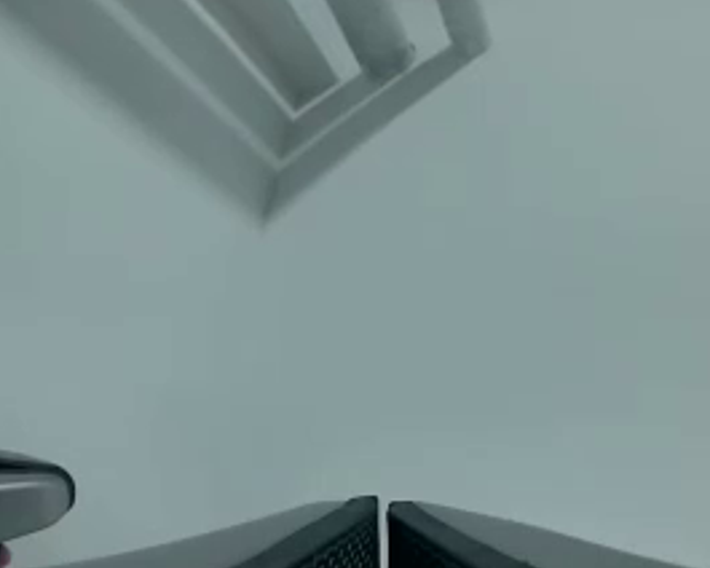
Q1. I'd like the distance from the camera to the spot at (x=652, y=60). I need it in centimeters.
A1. 63.8

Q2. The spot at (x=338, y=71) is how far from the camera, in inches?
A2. 40.6

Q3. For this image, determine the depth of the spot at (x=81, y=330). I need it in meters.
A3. 0.558

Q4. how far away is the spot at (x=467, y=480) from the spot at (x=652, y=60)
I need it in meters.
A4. 0.865

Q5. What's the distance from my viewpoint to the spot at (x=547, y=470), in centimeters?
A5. 48.2

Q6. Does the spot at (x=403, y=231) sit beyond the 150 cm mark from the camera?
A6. No

